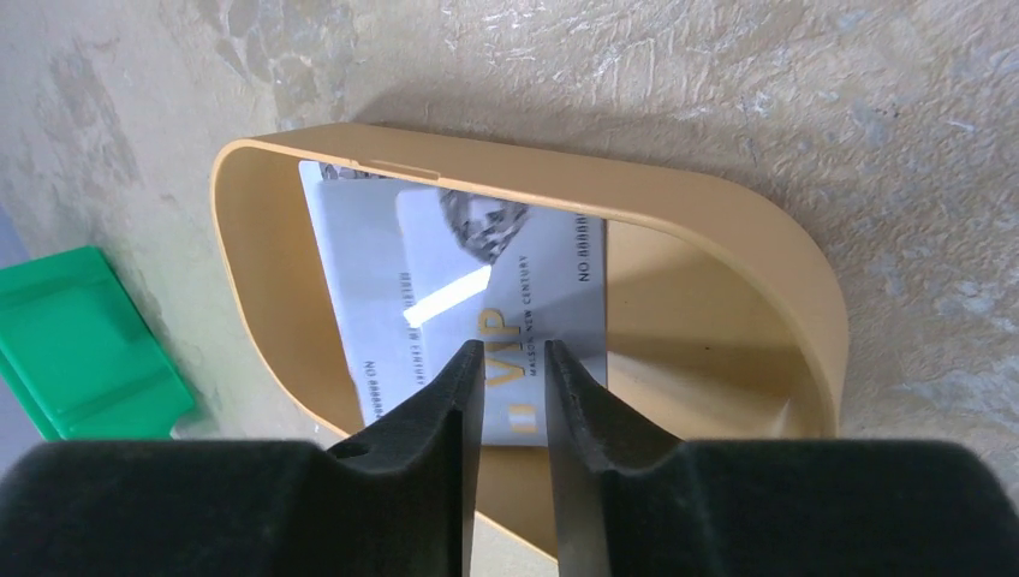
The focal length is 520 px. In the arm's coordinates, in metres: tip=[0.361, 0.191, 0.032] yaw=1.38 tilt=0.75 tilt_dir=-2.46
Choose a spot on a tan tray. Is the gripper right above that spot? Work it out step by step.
Tan tray: at (727, 307)
Where the gripper would land: (519, 346)
Offset right in the picture: about 0.052 m
Offset up in the picture: about 0.022 m
Picture right, in the arm's axes = (cos(yaw), sin(yaw)) = (cos(1.38), sin(1.38)) = (0.190, 0.982)
Picture up, in the arm's axes = (-sin(yaw), cos(yaw)) = (-0.982, 0.190)
Move = offset right * picture right + offset up * picture up = 0.052 * (0.190, 0.982) + 0.022 * (-0.982, 0.190) = (-0.012, 0.055) m
Target = tip + move = (0.361, 0.191) + (-0.012, 0.055) = (0.349, 0.246) m
Distance to move = sqrt((-0.012)^2 + 0.055^2) = 0.056 m
Lined up (within 0.02 m)? 0.056 >= 0.02, so no
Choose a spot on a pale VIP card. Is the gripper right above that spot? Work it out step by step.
Pale VIP card: at (507, 257)
Where the gripper would land: (519, 346)
Offset right in the picture: about -0.004 m
Offset up in the picture: about 0.027 m
Picture right, in the arm's axes = (cos(yaw), sin(yaw)) = (cos(1.38), sin(1.38)) = (0.190, 0.982)
Picture up, in the arm's axes = (-sin(yaw), cos(yaw)) = (-0.982, 0.190)
Move = offset right * picture right + offset up * picture up = -0.004 * (0.190, 0.982) + 0.027 * (-0.982, 0.190) = (-0.027, 0.001) m
Target = tip + move = (0.361, 0.191) + (-0.027, 0.001) = (0.334, 0.192) m
Distance to move = sqrt((-0.027)^2 + 0.001^2) = 0.027 m
Lined up (within 0.02 m)? 0.027 >= 0.02, so no
